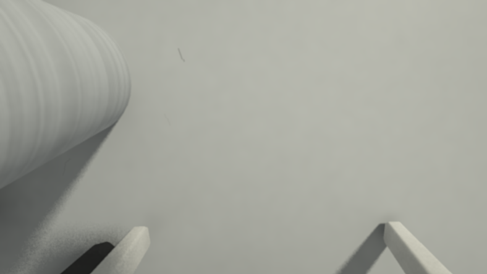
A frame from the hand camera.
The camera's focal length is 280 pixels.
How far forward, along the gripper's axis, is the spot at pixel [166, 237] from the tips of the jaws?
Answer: 0.6 cm.
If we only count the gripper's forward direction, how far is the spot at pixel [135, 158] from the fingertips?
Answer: 0.7 cm.
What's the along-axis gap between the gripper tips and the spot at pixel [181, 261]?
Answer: 0.6 cm.
